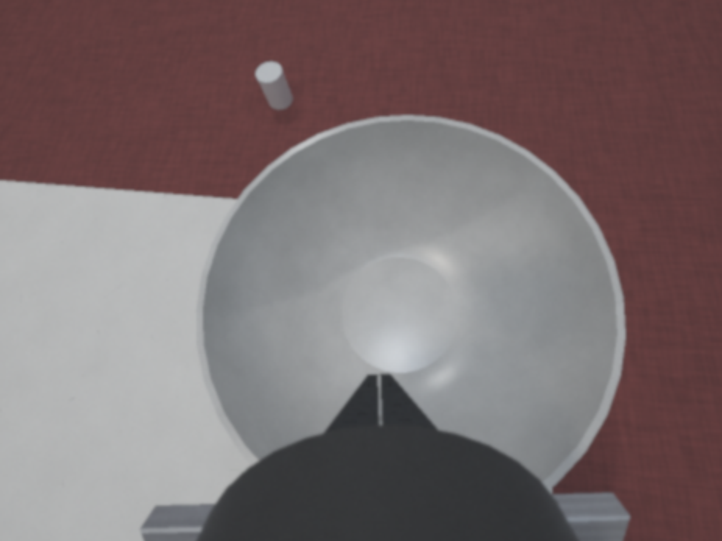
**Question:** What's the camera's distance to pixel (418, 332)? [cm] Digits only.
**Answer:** 19.4

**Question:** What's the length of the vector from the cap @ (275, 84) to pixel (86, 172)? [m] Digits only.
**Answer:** 0.174

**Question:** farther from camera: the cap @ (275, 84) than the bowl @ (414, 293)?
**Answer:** yep

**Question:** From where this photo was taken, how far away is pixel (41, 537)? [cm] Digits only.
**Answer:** 18.9

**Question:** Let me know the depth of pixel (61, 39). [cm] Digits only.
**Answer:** 32.4

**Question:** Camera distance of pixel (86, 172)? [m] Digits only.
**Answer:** 0.270

